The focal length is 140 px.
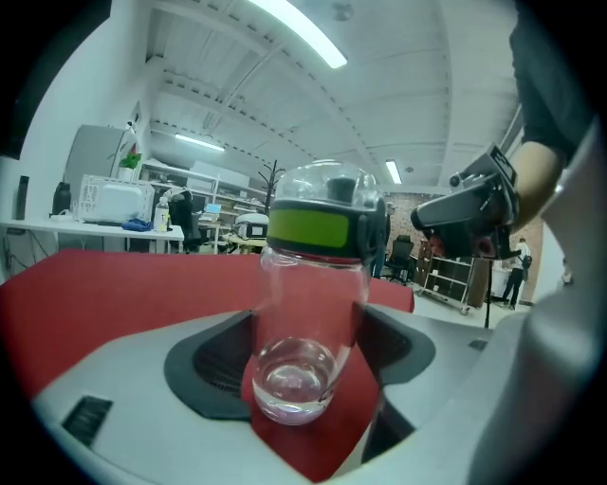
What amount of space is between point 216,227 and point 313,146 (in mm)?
2975

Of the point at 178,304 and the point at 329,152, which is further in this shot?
the point at 329,152

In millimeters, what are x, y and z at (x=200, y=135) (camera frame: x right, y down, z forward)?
(-2715, -2750, 2730)

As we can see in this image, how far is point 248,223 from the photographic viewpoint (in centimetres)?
130.5

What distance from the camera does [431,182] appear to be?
129.95 inches

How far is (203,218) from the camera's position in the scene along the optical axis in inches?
106.23

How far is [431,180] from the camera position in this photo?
10.631 ft

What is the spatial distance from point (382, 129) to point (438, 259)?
2641 millimetres

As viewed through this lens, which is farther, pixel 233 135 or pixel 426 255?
pixel 233 135

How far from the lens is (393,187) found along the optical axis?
3959mm

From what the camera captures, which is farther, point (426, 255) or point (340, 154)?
point (340, 154)

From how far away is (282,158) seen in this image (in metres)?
4.05

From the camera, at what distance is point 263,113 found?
2.13 metres

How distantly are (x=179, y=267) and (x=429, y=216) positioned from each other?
22.08 inches

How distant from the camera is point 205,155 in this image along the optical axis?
3556 millimetres

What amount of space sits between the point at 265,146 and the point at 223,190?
172.8 centimetres

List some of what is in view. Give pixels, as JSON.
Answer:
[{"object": "bottle", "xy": [310, 285]}]

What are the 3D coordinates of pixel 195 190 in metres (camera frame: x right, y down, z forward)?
(-2.728, -1.264, 2.971)
